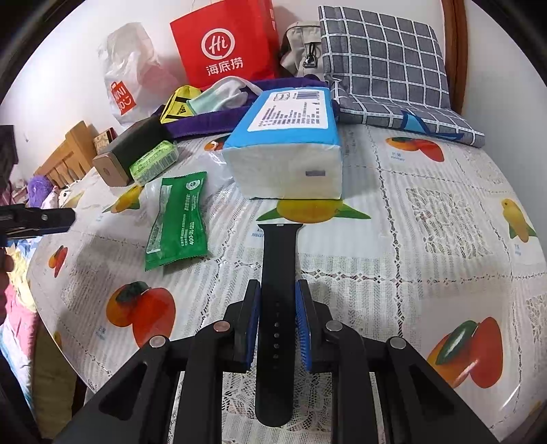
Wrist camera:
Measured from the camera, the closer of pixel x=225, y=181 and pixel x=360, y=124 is pixel x=225, y=181.
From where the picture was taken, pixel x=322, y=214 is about 16 cm away.
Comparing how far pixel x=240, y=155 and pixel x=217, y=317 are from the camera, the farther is pixel x=240, y=155.
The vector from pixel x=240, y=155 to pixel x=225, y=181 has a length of 6 cm.
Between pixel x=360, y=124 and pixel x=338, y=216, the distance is 18 cm.
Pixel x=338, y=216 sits 16 cm from the camera.
